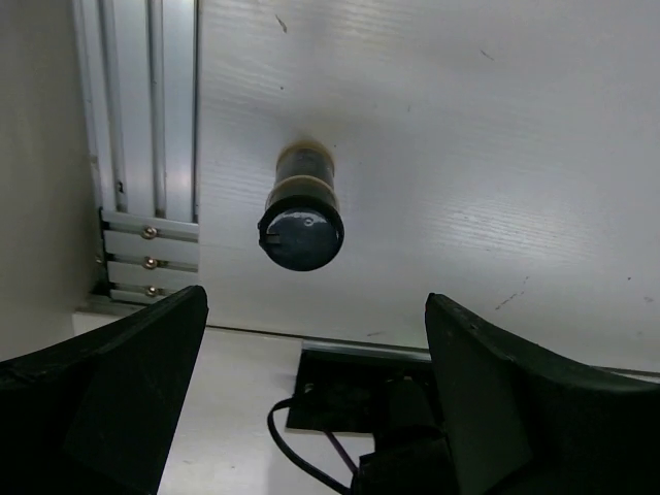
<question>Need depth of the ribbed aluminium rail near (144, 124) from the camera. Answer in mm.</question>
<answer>Around 279mm</answer>
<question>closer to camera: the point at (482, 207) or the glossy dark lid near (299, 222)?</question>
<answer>The glossy dark lid near (299, 222)</answer>
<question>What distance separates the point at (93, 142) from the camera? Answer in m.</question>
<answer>Around 0.294m</answer>
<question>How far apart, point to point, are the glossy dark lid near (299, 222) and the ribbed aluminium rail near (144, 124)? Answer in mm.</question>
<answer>Around 165mm</answer>
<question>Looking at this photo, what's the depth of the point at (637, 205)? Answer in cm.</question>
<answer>Around 30.9cm</answer>
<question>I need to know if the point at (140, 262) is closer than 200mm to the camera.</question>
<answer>No</answer>
